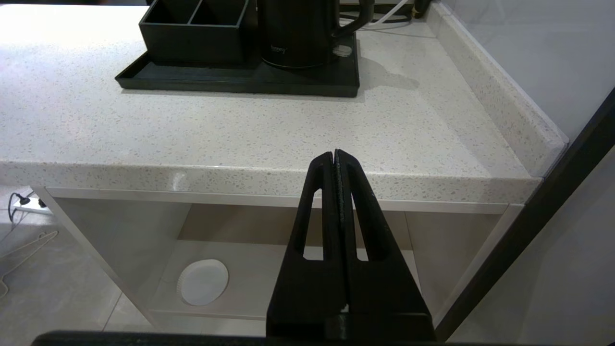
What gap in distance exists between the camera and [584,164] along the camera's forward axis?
11.36 inches

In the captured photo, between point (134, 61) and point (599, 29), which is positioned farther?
point (134, 61)

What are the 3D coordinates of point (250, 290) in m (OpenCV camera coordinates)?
(-0.123, 0.231, 0.645)

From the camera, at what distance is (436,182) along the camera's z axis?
0.335 m

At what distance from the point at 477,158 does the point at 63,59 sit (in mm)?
667

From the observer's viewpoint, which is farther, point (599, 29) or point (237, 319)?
point (237, 319)

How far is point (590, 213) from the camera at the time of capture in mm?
298

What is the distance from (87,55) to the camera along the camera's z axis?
1.811ft

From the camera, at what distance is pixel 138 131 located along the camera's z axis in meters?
0.384

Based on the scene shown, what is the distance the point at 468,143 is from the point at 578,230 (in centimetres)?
13.5

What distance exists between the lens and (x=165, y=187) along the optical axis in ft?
1.174

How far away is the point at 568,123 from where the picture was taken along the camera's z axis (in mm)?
298

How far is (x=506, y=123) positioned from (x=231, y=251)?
0.572 meters

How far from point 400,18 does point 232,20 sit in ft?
1.139

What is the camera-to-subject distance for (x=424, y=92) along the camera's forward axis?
44.3 cm

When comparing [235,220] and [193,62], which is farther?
[235,220]

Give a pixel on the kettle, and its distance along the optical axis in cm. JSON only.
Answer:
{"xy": [298, 33], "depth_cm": 45.7}

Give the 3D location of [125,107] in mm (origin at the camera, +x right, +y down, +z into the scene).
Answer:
(-251, -95, 424)
